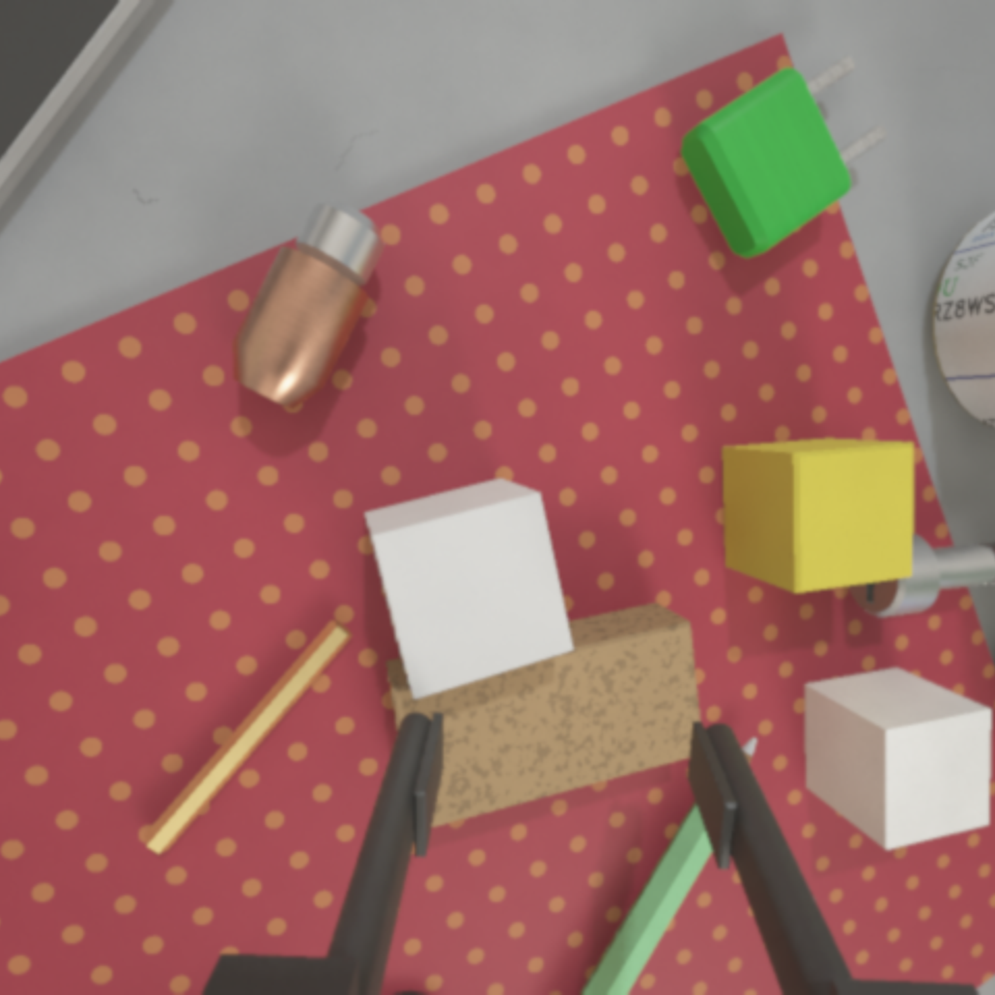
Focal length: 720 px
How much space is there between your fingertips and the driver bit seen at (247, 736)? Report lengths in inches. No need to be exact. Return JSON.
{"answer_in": 3}

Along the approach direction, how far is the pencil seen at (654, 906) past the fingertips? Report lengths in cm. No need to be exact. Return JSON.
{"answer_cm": 3}

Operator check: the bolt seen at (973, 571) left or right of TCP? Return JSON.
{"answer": "right"}

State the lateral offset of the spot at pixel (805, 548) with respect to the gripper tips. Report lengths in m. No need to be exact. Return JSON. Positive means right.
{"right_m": 0.06}

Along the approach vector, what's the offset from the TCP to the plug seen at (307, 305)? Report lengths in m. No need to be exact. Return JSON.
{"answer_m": 0.02}

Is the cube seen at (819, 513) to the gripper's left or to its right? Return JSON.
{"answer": "right"}

